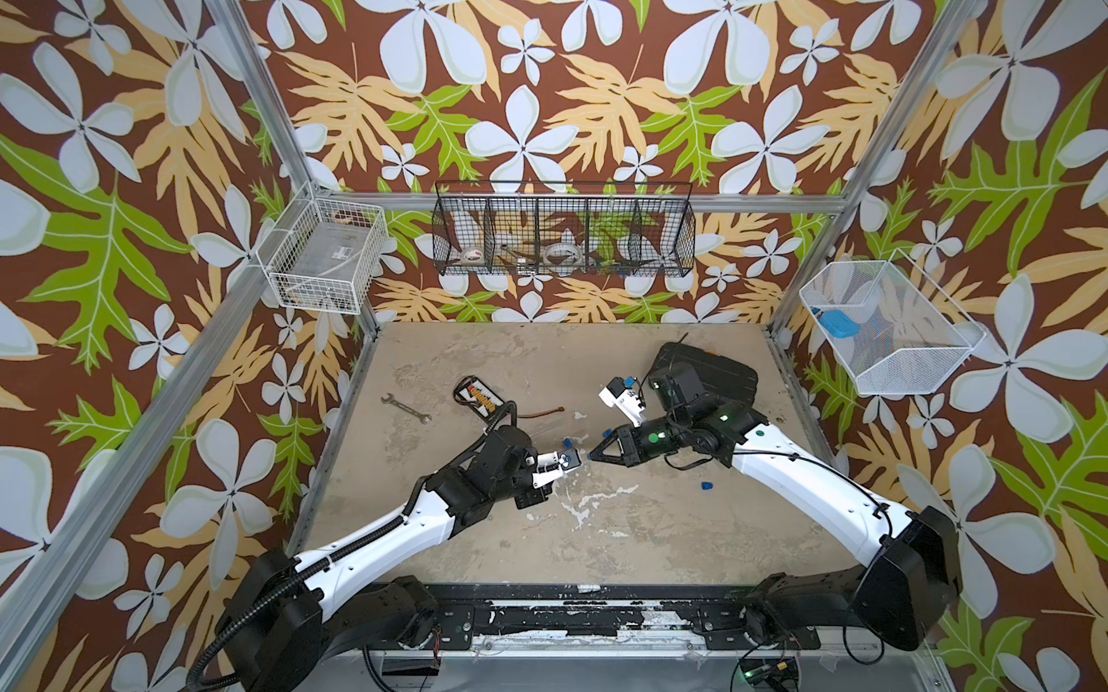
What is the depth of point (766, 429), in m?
0.55
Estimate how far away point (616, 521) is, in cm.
88.3
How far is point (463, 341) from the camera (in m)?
1.20
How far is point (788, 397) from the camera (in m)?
1.10
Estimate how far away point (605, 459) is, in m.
0.72
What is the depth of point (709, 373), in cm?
104.5
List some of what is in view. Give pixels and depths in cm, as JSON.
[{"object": "silver open-end wrench", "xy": [425, 418], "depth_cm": 102.9}, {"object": "black battery charging board", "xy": [470, 390], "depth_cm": 106.2}]
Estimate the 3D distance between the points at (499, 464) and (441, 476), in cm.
8.5
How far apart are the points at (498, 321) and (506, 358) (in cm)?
16.6
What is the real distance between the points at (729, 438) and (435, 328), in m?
0.93
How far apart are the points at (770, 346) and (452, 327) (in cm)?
92.3
